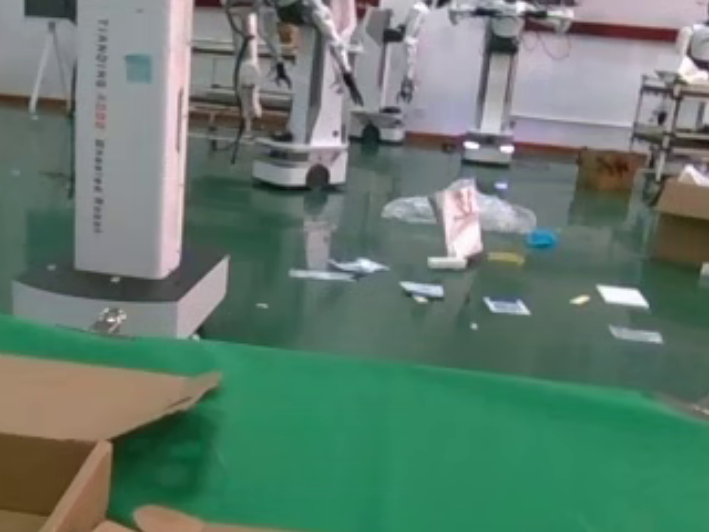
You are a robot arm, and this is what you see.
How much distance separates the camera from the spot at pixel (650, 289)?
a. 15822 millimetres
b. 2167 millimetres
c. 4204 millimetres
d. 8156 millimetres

c. 4204 millimetres

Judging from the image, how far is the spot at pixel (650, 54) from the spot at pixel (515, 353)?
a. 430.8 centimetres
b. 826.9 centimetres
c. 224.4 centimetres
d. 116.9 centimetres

a. 430.8 centimetres

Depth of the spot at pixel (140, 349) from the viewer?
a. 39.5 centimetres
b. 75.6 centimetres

b. 75.6 centimetres

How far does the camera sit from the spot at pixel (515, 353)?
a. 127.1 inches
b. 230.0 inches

a. 127.1 inches

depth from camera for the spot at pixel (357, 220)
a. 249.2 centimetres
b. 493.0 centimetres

b. 493.0 centimetres

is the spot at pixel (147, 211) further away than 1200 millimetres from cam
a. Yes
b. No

a. Yes

